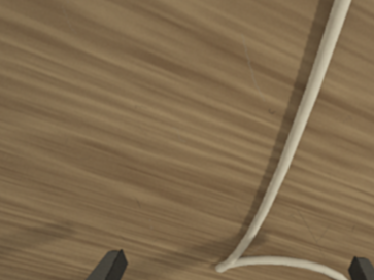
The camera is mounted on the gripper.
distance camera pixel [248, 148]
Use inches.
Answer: 4.6 inches
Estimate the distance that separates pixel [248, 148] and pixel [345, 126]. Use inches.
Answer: 1.8 inches
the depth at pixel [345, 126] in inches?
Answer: 3.9 inches
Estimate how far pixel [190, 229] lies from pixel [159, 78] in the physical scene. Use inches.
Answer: 3.6 inches
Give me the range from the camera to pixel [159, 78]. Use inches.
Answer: 4.5 inches
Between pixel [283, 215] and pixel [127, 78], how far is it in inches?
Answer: 4.2 inches
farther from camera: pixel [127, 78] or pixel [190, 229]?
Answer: Pixel [190, 229]
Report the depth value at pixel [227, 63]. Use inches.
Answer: 4.1 inches
